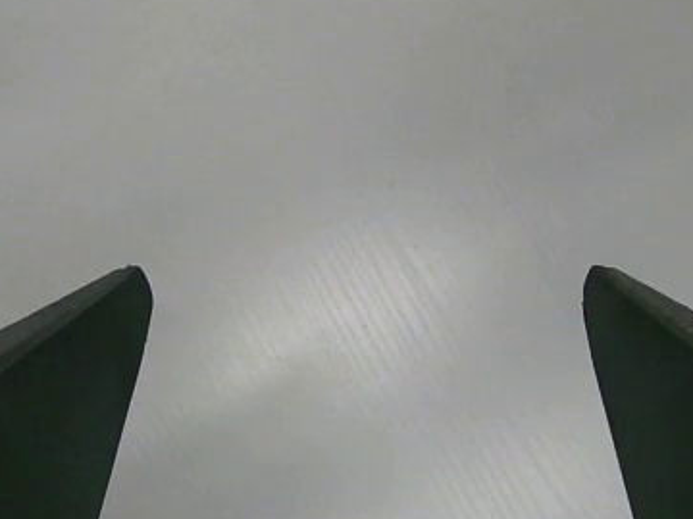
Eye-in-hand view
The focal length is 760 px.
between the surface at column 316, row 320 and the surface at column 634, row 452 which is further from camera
surface at column 316, row 320
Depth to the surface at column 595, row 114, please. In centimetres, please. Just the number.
41
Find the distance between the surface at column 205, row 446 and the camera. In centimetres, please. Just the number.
34
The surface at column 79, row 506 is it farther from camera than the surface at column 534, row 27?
No
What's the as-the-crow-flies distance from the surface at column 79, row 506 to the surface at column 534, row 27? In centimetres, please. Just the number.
36
